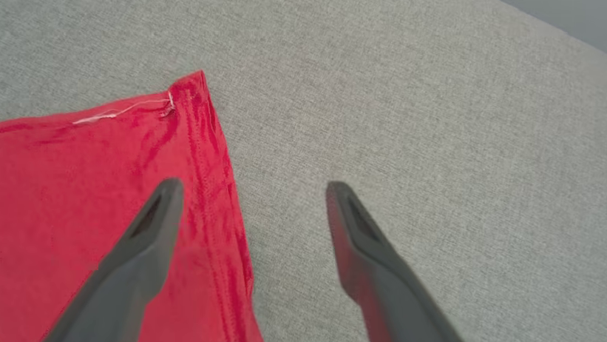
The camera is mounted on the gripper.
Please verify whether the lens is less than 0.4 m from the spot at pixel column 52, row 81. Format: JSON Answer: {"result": true}
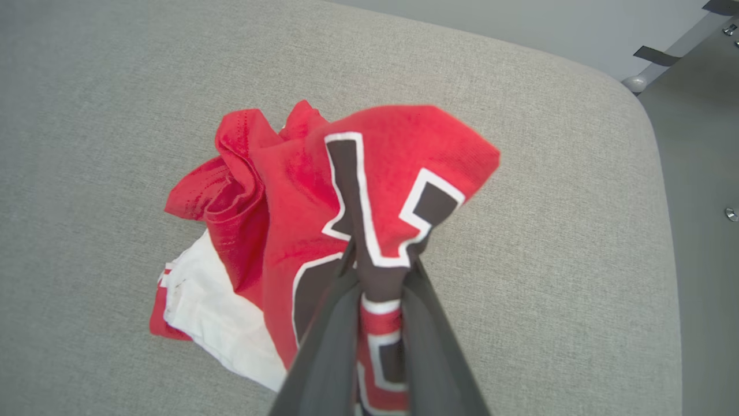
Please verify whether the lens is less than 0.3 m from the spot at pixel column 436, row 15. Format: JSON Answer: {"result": false}
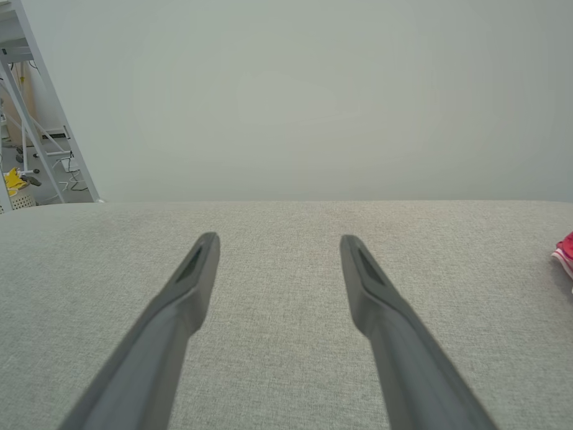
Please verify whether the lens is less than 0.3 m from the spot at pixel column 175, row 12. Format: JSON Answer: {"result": false}
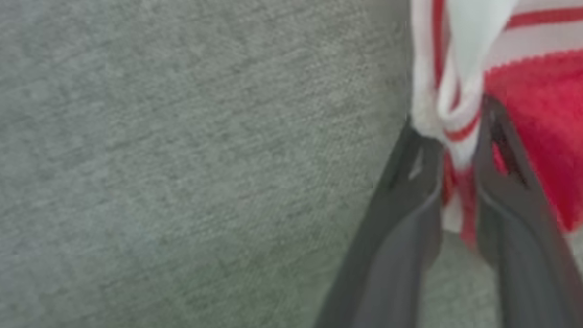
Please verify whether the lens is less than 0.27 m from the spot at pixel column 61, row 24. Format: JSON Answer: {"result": true}
